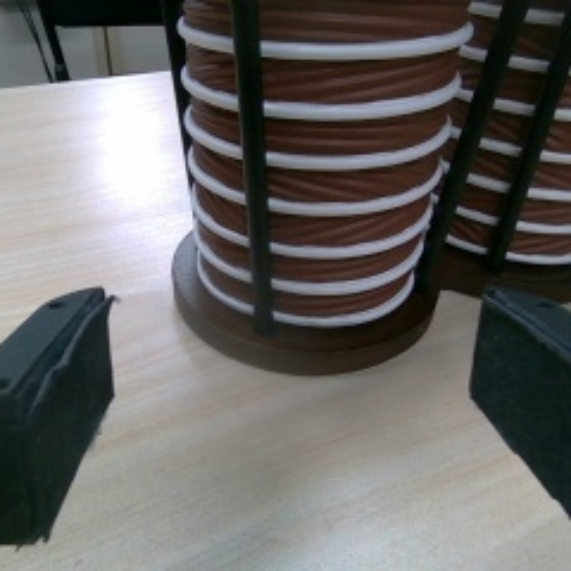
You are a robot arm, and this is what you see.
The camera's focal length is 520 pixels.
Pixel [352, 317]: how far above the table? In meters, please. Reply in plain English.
It's 0.018 meters up.
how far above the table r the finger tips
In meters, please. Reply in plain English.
The drop is 0.056 meters.
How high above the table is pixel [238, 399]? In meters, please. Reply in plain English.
It's 0.000 meters up.
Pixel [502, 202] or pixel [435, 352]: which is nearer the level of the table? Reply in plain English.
It's pixel [435, 352].
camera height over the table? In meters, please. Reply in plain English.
The camera is at 0.129 meters.
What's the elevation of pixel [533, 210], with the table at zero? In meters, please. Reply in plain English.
It's 0.038 meters up.
